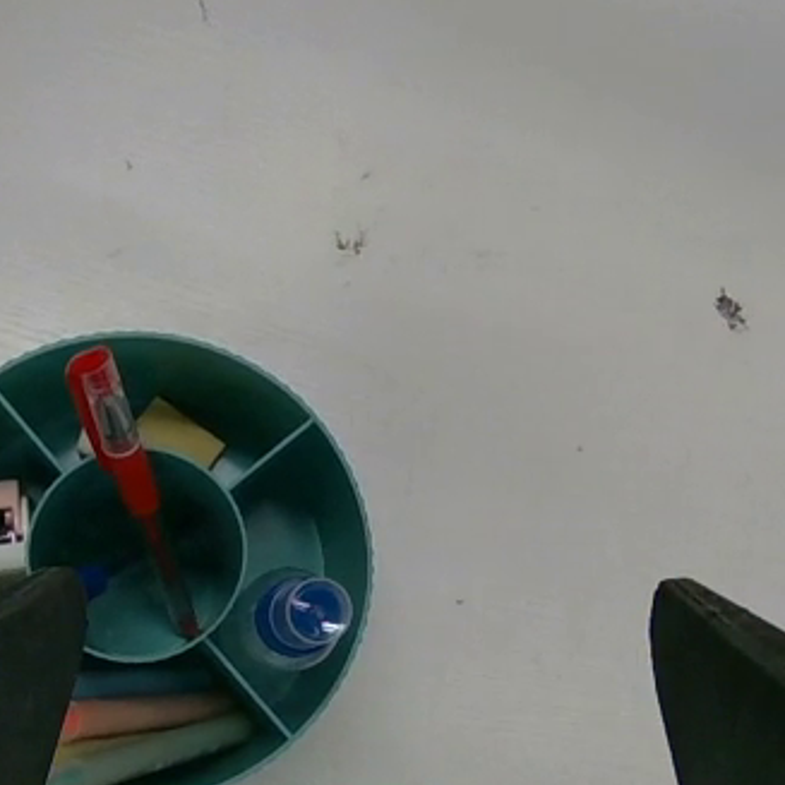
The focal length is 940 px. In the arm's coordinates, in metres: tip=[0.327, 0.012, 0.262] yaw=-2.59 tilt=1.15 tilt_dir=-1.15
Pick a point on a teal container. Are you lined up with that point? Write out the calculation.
Teal container: pixel (279, 505)
Going straight down, the gripper lands at: (248, 651)
Offset right in the picture ≈ 0.017 m
Offset up in the picture ≈ 0.061 m
Picture right, in the arm's axes = (cos(yaw), sin(yaw)) = (cos(-2.59), sin(-2.59)) = (-0.852, -0.524)
Picture up, in the arm's axes = (-sin(yaw), cos(yaw)) = (0.524, -0.852)
Move = offset right × picture right + offset up × picture up = 0.017 × (-0.852, -0.524) + 0.061 × (0.524, -0.852) = (0.017, -0.061) m
Target = tip + move = (0.327, 0.012) + (0.017, -0.061) = (0.344, -0.049) m
Distance to move = √(0.017² + (-0.061)²) = 0.063 m
Lined up (within 0.02 m)? 0.063 ≥ 0.02, so no
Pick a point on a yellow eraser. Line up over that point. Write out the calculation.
Yellow eraser: pixel (169, 428)
Going straight down, the gripper lands at: (248, 651)
Offset right in the picture ≈ -0.026 m
Offset up in the picture ≈ 0.086 m
Picture right, in the arm's axes = (cos(yaw), sin(yaw)) = (cos(-2.59), sin(-2.59)) = (-0.852, -0.524)
Picture up, in the arm's axes = (-sin(yaw), cos(yaw)) = (0.524, -0.852)
Move = offset right × picture right + offset up × picture up = -0.026 × (-0.852, -0.524) + 0.086 × (0.524, -0.852) = (0.067, -0.060) m
Target = tip + move = (0.327, 0.012) + (0.067, -0.060) = (0.394, -0.048) m
Distance to move = √(0.067² + (-0.060)²) = 0.090 m
Lined up already (within 0.02 m)? 0.090 ≥ 0.02, so no
